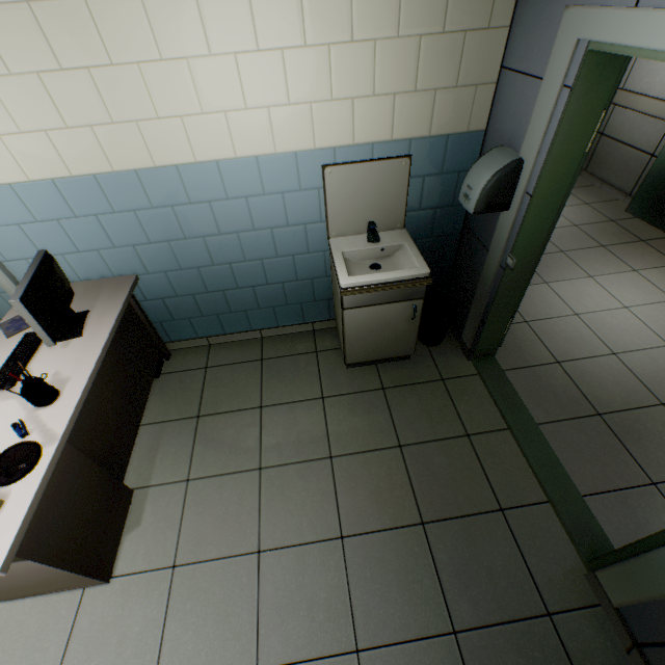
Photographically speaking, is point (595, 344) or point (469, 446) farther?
point (595, 344)

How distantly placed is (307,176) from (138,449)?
233cm

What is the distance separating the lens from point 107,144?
1.95 meters

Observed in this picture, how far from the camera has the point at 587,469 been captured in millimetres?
2195

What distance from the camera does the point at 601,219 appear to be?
433 cm

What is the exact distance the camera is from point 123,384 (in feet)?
7.66

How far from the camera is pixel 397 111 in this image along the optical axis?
204cm

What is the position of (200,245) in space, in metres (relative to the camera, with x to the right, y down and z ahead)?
(-0.99, -0.65, 2.48)

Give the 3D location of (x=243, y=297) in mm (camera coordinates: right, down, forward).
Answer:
(-768, -301, 2875)

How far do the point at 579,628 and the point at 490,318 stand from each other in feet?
5.91

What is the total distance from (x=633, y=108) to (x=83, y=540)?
6983 mm

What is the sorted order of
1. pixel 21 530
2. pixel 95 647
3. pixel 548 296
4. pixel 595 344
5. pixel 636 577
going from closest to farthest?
pixel 21 530 < pixel 636 577 < pixel 95 647 < pixel 595 344 < pixel 548 296

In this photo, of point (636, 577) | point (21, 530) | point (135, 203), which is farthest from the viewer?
point (135, 203)

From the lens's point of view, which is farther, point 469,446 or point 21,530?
point 469,446

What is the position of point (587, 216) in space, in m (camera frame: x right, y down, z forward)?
(3.38, -1.53, 4.40)

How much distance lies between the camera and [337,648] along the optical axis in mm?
1672

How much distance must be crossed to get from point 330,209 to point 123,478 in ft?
7.58

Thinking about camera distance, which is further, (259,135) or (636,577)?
(259,135)

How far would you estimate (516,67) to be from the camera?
1.81 m

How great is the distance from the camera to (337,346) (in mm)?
3082

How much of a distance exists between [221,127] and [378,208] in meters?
1.14

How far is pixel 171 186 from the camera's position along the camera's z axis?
2162 mm

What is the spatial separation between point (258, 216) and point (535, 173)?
173cm
